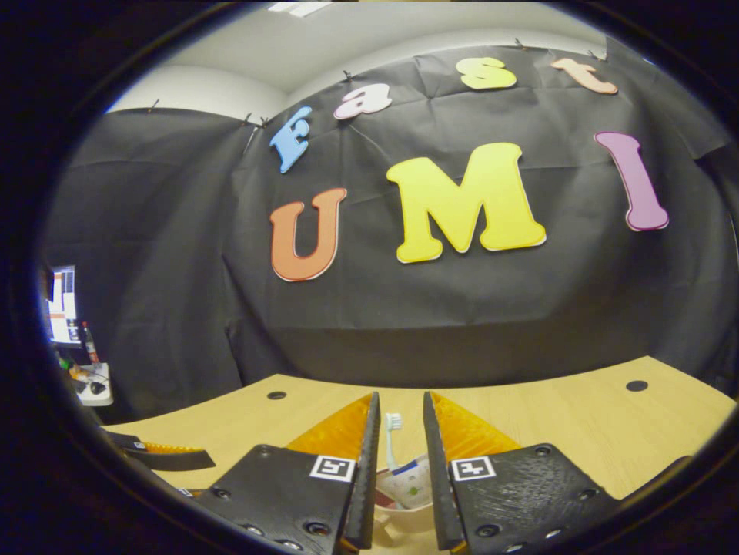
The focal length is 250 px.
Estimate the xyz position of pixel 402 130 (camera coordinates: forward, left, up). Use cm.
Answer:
(65.0, -8.2, 53.1)

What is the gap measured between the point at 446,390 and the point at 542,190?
594 mm

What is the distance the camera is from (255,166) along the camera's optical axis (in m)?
0.991

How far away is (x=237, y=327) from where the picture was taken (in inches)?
35.69

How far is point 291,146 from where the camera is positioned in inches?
36.01

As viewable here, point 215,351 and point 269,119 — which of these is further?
point 269,119

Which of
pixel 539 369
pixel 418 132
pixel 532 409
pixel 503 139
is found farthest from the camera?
pixel 418 132

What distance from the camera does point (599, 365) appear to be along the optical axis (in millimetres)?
353

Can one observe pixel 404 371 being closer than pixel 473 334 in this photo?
No

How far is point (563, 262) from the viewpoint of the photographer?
40.7 cm

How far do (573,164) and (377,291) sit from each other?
2.089ft

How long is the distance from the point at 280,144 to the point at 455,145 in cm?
83.0

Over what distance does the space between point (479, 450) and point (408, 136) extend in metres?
0.809

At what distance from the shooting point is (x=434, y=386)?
1.789ft

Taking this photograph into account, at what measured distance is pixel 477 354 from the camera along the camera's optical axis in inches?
19.66

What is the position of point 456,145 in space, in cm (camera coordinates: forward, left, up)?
(56.3, -22.3, 42.2)

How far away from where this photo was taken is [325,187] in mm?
777
